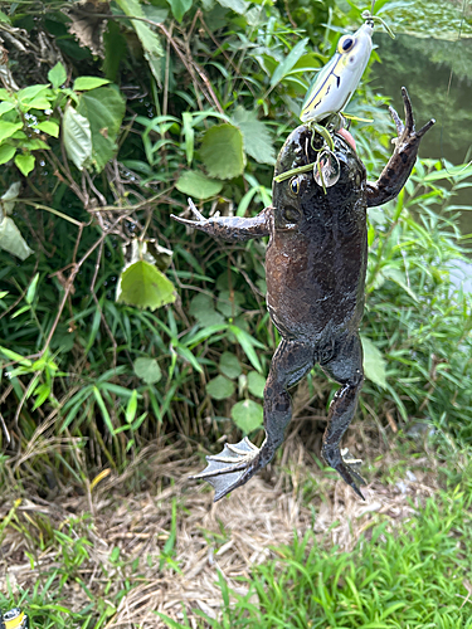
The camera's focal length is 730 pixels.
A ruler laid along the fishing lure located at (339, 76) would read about 2.3in.
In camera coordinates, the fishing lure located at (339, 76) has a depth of 13.9in.
